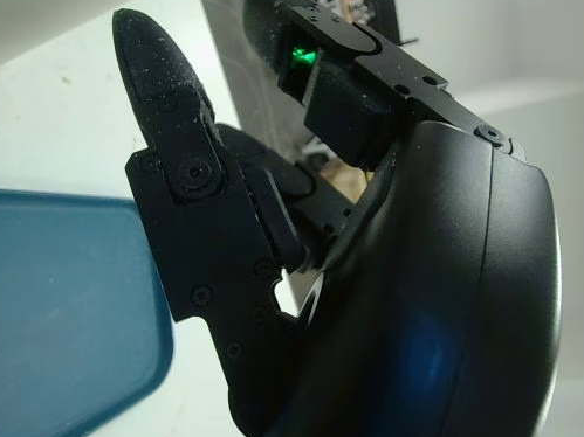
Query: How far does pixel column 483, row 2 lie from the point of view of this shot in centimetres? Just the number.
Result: 294.3
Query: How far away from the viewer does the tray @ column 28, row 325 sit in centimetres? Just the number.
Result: 23.4
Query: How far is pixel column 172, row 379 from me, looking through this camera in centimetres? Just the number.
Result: 34.9
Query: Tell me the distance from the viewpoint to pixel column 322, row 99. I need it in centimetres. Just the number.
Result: 9.4
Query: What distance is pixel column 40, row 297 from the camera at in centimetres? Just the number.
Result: 24.4
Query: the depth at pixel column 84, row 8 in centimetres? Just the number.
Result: 14.2
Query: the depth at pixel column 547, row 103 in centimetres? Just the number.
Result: 274.7
